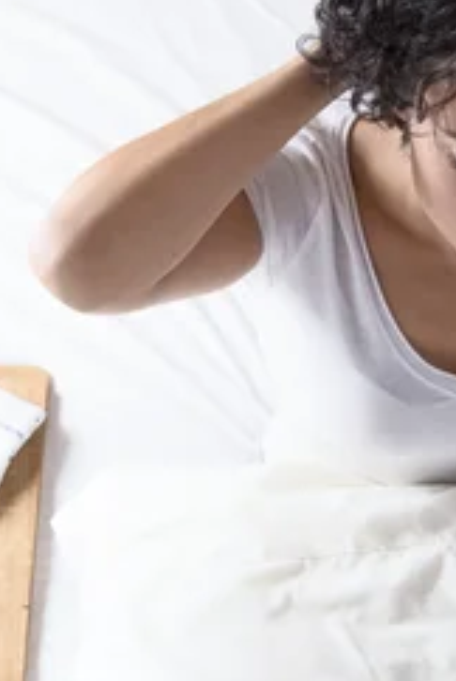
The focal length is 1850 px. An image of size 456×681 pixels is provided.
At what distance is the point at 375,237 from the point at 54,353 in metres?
0.47

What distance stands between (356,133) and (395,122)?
118 millimetres

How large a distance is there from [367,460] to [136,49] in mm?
681

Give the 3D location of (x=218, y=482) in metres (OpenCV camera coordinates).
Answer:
(-0.01, 0.10, 1.27)

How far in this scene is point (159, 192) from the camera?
3.63 ft

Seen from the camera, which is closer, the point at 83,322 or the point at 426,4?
the point at 426,4

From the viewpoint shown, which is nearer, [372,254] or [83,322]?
[372,254]

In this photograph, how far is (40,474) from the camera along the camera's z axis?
144 centimetres

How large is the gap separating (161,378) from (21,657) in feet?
1.02

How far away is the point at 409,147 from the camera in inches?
44.5

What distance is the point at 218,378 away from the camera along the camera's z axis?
5.10ft

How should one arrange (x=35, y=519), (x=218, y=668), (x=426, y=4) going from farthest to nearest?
(x=35, y=519)
(x=218, y=668)
(x=426, y=4)

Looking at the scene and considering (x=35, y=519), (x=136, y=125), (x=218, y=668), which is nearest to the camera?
(x=218, y=668)

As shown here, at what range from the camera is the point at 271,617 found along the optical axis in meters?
1.19

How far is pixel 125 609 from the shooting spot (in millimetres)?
1222

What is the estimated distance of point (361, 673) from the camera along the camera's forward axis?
1.16m

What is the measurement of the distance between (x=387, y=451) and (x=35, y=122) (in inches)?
25.2

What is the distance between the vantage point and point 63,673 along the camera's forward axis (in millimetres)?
1383

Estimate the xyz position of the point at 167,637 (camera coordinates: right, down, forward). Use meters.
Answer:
(-0.04, 0.19, 1.20)

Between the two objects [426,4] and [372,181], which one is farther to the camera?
[372,181]

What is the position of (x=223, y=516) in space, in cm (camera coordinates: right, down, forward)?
(0, 12, 124)

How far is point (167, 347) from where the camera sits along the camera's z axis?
1.58 metres

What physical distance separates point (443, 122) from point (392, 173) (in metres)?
0.16
